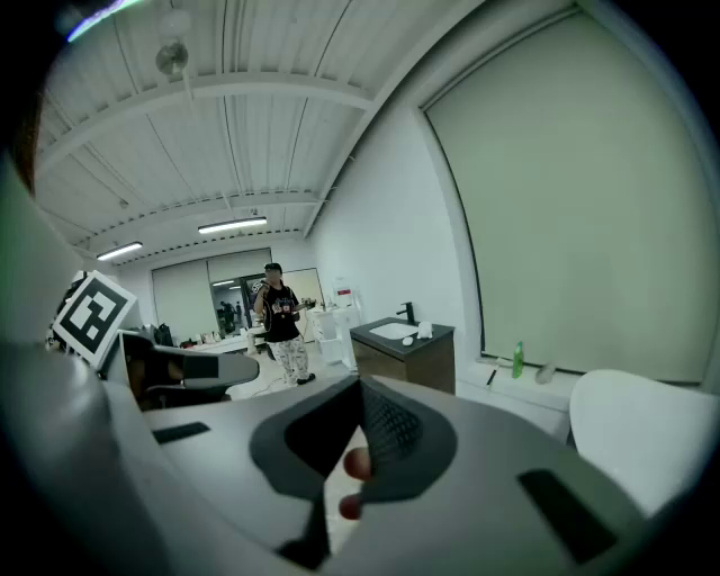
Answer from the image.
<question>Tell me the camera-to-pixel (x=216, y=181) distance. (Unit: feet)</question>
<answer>About 5.3 ft from the camera.</answer>
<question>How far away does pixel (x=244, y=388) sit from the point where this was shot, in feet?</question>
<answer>It's 6.6 ft away.</answer>
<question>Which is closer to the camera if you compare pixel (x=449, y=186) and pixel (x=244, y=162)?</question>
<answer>Looks like pixel (x=449, y=186).</answer>
